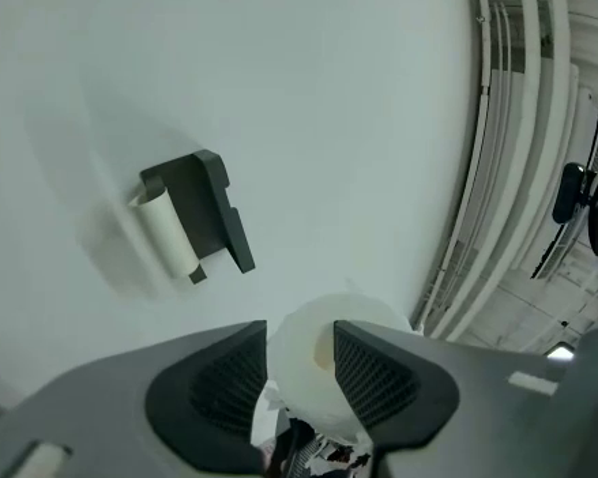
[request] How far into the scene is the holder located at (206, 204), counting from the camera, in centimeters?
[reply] 32.0 centimeters
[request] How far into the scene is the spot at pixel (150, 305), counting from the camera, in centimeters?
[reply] 34.0 centimeters
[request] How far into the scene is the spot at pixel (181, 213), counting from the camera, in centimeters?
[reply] 30.3 centimeters
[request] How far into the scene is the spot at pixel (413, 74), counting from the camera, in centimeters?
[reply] 48.2 centimeters
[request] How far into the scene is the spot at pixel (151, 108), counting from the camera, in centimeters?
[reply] 21.6 centimeters
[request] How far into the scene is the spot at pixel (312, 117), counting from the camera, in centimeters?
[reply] 36.7 centimeters
